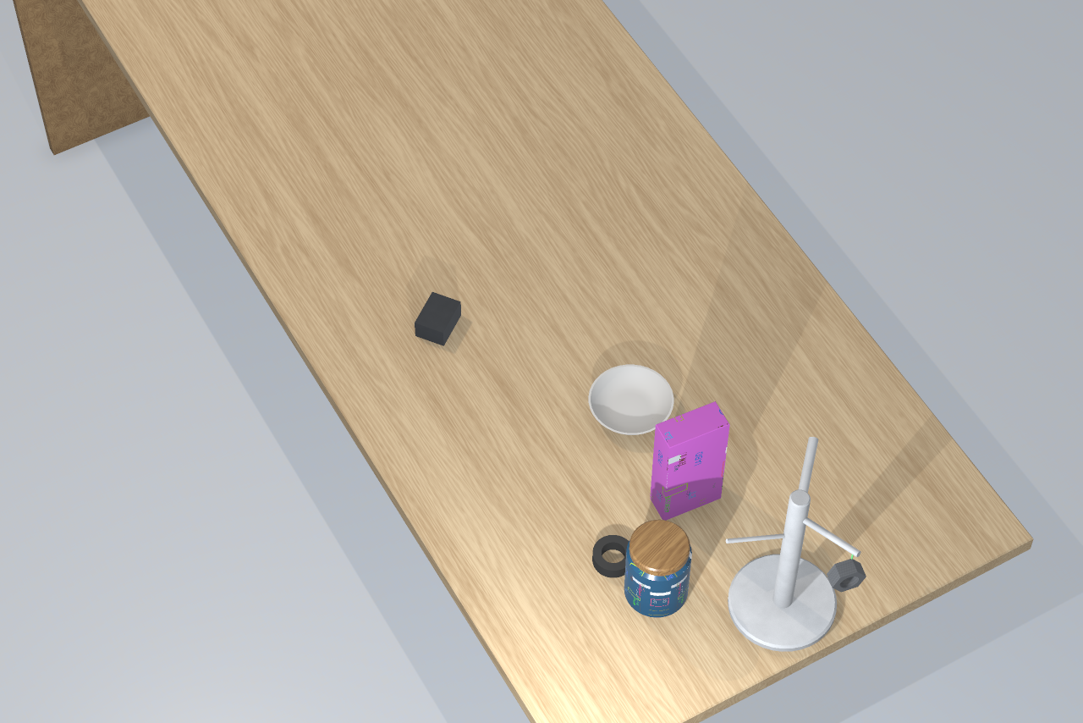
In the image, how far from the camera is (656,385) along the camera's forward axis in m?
3.34

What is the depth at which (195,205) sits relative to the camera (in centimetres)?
457.9

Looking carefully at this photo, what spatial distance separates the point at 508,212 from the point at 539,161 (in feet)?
0.36

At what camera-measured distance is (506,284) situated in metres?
3.46

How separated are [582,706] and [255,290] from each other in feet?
5.29

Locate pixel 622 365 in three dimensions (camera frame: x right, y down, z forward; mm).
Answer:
(113, 5, 3350)

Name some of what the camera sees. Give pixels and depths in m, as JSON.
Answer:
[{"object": "jar", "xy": [657, 568], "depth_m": 3.049}]

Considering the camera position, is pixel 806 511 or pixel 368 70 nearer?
pixel 806 511

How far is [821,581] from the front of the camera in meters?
3.16

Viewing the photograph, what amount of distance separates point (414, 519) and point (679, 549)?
15.24 inches

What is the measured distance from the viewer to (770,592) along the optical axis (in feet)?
10.34

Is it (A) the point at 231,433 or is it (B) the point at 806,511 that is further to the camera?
(A) the point at 231,433

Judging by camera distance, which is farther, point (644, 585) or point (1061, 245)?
point (1061, 245)

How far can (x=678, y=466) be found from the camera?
3132 mm

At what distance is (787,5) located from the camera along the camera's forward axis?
488.7cm

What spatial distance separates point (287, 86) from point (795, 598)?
3.803 feet

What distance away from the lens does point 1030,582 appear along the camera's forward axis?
13.470 feet

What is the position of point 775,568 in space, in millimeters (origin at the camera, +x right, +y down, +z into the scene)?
(309, 274, 3173)
